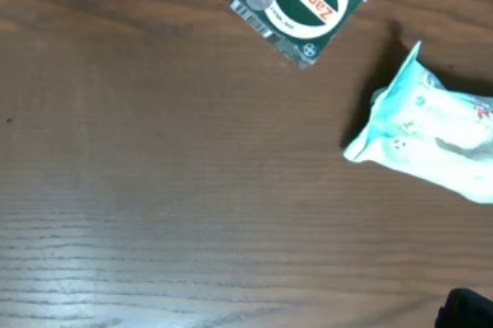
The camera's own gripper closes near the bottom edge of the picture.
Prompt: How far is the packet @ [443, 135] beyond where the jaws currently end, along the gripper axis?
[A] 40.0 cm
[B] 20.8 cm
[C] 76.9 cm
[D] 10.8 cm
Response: B

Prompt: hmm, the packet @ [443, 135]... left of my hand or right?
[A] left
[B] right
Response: B

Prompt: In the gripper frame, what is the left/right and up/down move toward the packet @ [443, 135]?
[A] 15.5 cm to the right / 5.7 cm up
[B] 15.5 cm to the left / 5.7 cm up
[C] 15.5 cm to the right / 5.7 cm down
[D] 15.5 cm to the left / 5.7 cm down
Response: C

